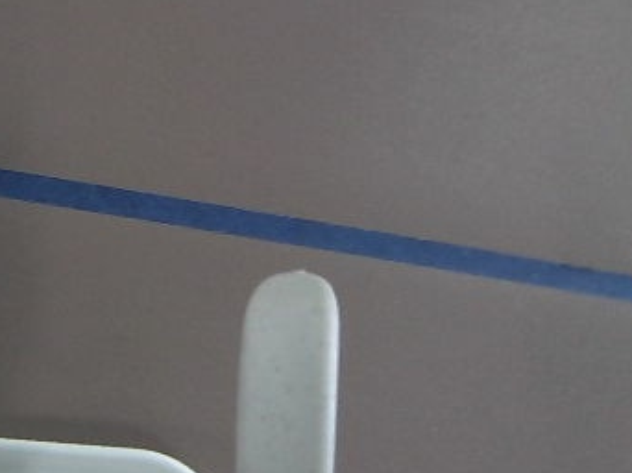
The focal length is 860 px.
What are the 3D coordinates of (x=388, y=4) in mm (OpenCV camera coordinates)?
(29, -91, 337)

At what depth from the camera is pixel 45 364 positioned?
27.9 cm

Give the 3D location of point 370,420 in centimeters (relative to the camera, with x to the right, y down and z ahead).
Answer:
(1.8, 6.2, 30.5)

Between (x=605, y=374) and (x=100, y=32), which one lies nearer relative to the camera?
(x=100, y=32)

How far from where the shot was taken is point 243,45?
318 mm

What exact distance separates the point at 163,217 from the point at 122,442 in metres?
0.076

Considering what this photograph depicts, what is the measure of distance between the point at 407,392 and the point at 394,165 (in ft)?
0.268

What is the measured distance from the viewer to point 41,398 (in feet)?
0.908

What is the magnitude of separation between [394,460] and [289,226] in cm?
8.7

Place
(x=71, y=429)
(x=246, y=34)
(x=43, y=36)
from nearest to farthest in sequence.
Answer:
(x=71, y=429), (x=43, y=36), (x=246, y=34)

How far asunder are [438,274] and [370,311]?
0.098 ft

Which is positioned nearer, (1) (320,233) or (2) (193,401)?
(2) (193,401)

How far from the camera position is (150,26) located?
0.310 m

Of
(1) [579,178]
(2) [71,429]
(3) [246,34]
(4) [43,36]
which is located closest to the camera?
(2) [71,429]

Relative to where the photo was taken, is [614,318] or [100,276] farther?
[614,318]

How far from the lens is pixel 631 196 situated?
34.8 centimetres

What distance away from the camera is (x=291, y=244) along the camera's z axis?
1.013ft

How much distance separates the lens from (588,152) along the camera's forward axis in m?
0.347

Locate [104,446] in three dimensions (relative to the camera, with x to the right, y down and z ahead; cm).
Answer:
(-6.8, 6.8, 27.9)

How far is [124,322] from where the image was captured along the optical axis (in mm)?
288

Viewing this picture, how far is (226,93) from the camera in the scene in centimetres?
31.3

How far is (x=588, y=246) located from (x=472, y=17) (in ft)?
0.325

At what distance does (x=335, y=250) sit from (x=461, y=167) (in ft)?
0.197
